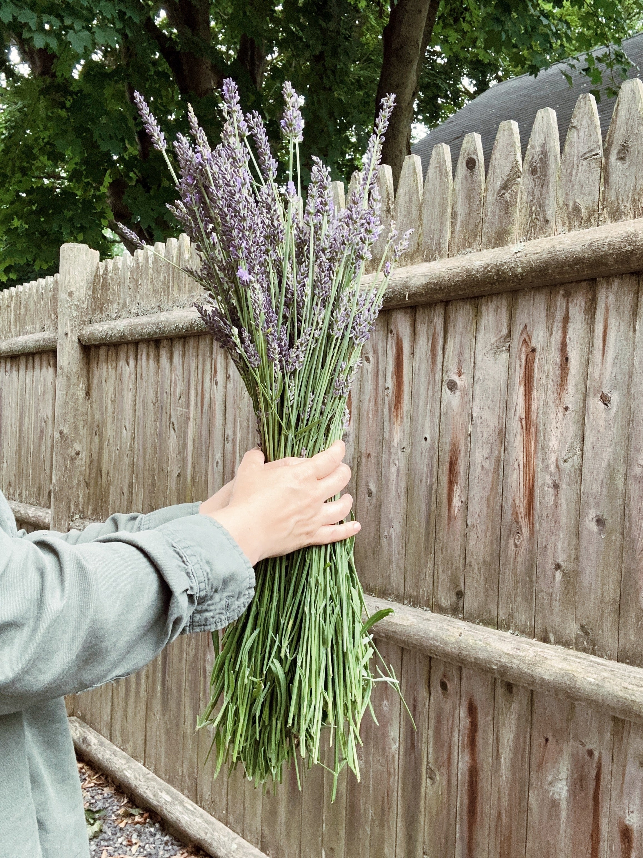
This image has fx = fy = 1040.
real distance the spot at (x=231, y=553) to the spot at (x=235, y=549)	0.2 inches
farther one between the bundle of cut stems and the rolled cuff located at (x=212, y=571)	The bundle of cut stems
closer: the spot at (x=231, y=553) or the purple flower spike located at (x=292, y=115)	The spot at (x=231, y=553)
